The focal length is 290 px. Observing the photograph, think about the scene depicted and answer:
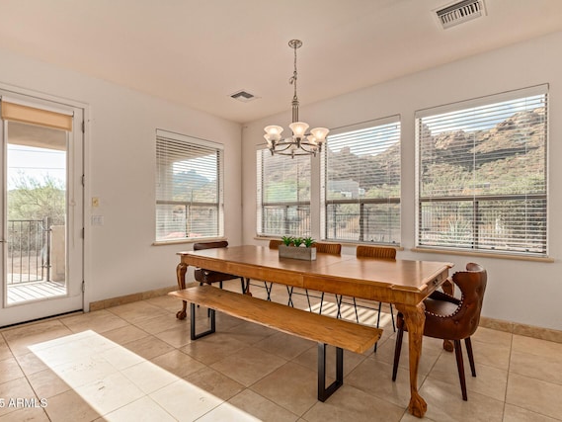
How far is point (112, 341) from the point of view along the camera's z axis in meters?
2.97

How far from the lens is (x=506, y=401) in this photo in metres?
1.90

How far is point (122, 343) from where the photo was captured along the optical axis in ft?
9.58

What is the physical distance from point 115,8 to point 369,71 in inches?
106

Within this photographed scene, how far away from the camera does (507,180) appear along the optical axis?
9.85ft

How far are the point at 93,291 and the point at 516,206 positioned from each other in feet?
16.6

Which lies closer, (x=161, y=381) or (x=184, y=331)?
(x=161, y=381)

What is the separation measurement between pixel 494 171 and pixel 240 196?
4095mm

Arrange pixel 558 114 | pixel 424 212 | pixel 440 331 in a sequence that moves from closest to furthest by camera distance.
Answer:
pixel 440 331 → pixel 558 114 → pixel 424 212

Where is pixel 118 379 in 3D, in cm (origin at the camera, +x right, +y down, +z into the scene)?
(-122, 127, 228)

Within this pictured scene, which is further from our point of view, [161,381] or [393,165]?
[393,165]

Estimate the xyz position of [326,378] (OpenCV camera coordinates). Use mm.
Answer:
(351, 1269, 2231)

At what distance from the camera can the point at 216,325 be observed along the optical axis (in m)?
3.32

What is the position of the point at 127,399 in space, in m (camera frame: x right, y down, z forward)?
(-1.03, 1.28, 2.04)

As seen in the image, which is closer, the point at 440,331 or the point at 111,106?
the point at 440,331

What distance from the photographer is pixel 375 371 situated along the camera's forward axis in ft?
7.63

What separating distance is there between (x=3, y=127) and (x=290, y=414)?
400cm

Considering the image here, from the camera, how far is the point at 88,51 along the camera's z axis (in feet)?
10.7

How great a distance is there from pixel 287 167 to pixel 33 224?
3.49 metres

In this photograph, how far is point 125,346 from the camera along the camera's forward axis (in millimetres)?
2855

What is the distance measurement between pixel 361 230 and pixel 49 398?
3.56 metres

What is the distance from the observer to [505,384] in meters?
2.09

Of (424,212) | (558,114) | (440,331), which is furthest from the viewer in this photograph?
(424,212)
